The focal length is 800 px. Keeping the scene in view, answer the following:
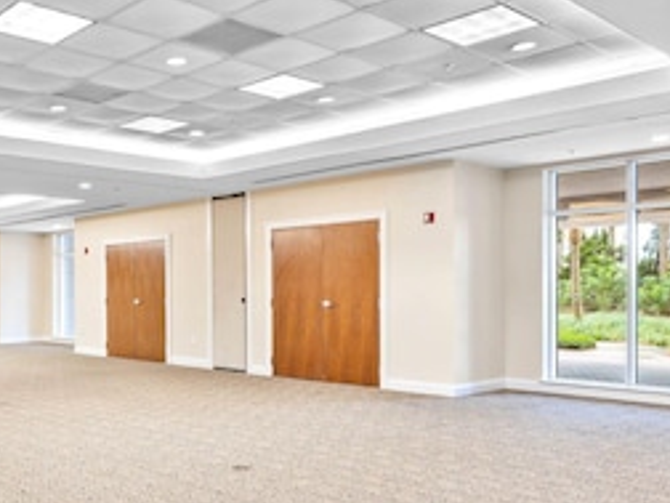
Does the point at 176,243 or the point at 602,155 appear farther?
the point at 176,243

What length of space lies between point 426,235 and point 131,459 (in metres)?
5.24

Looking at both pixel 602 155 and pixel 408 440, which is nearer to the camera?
pixel 408 440

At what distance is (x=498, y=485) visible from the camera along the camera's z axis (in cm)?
515

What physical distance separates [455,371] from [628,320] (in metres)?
1.90

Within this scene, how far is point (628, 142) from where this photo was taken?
8.87 meters

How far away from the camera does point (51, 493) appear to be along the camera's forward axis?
4456 mm

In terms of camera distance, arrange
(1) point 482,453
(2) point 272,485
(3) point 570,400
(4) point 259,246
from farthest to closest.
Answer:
1. (4) point 259,246
2. (3) point 570,400
3. (1) point 482,453
4. (2) point 272,485

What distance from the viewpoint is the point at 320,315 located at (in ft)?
35.2

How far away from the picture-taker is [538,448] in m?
6.43

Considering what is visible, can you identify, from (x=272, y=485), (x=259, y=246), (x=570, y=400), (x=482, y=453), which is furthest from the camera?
(x=259, y=246)

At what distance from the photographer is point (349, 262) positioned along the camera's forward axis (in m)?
10.5

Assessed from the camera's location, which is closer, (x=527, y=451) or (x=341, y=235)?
(x=527, y=451)

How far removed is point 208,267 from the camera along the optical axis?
12.3 m

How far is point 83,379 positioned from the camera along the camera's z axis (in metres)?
10.3

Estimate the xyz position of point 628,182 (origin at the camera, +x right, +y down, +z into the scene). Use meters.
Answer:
(3.07, -0.71, 9.63)

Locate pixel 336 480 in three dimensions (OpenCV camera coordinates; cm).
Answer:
(-1, 147, 513)

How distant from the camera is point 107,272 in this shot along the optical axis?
14.1 m

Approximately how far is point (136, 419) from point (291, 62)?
3.45 m

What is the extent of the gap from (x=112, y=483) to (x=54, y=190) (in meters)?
7.18

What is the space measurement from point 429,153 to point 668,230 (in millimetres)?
2663

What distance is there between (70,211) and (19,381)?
185 inches

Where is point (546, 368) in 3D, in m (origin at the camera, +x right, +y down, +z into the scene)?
(2.37, 1.40, 9.99)
